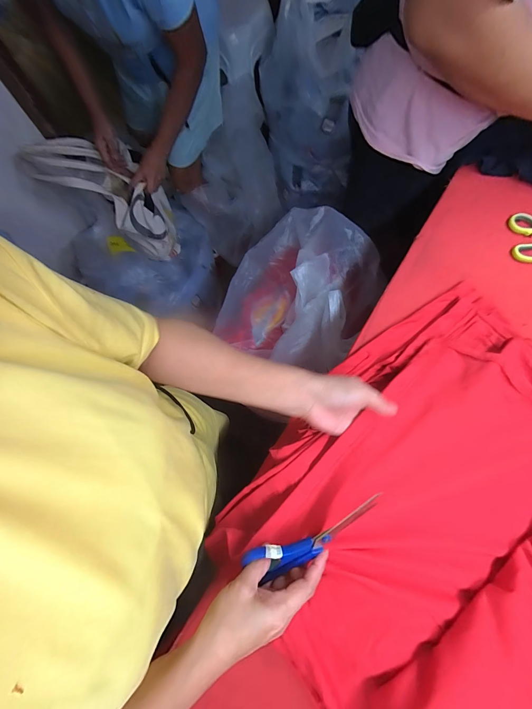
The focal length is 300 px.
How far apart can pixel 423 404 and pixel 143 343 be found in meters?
0.350

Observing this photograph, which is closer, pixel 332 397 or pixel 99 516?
pixel 99 516

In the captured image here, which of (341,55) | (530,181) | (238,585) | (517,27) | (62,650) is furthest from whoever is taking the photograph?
(341,55)

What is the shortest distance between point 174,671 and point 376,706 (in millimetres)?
212

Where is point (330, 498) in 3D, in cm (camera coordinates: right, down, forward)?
(7.9, 17.7, 36.1)

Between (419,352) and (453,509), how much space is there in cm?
20.0

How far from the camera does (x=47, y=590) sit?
170mm

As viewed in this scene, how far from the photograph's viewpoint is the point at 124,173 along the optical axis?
933mm

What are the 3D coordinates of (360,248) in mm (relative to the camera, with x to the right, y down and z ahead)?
(238, -265, 740)

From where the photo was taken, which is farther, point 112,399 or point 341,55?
point 341,55

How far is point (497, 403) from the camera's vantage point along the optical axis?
379 millimetres

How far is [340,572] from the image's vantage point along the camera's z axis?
13.71 inches

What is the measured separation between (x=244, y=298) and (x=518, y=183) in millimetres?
653

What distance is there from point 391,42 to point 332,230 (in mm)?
316

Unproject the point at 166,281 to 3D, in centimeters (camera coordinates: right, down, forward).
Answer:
(-37.1, -27.2, 109.9)

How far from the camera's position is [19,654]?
0.156 m

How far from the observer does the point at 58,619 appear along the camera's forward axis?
173 mm

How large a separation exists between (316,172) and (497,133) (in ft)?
2.644

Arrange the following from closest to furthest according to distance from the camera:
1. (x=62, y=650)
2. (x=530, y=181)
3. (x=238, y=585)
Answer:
(x=62, y=650) < (x=238, y=585) < (x=530, y=181)

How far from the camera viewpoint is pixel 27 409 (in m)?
0.178

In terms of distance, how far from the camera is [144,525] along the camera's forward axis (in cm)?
23.0

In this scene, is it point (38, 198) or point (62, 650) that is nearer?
point (62, 650)

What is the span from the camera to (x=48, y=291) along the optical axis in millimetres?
215
